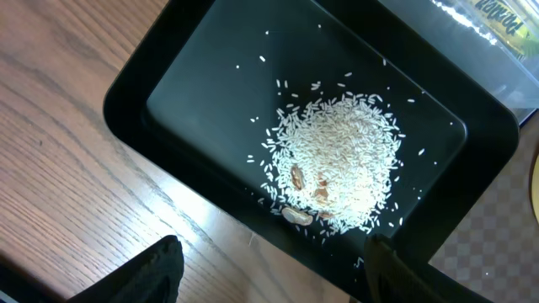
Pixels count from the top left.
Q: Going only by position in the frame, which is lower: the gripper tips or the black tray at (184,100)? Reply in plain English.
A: The gripper tips are lower in the frame.
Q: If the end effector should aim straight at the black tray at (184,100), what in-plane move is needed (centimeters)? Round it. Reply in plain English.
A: I'd say 7 cm to the left and 1 cm up.
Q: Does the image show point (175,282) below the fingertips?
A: Yes.
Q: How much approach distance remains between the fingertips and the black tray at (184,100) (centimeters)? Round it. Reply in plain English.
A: Around 15 cm to go.
